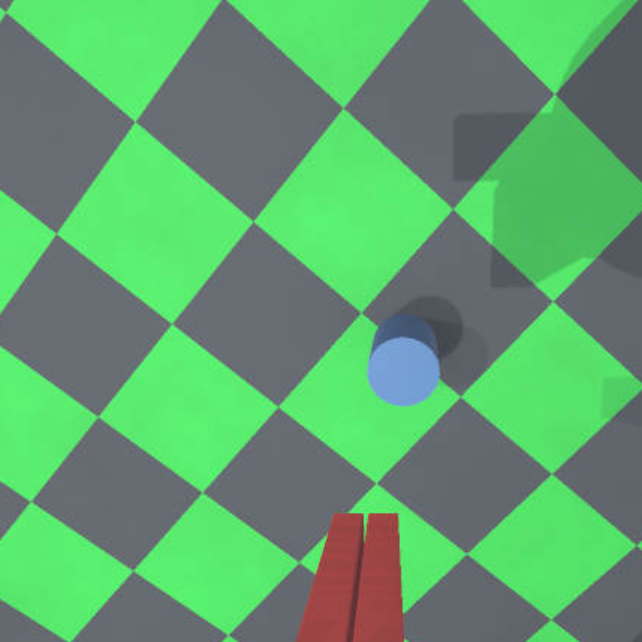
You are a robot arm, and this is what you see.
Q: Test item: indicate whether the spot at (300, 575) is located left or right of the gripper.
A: left
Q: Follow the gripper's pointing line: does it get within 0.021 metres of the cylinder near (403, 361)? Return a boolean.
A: true
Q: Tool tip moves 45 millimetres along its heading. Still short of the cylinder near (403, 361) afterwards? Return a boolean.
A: true
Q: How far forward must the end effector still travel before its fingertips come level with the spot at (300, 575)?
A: about 5.9 inches
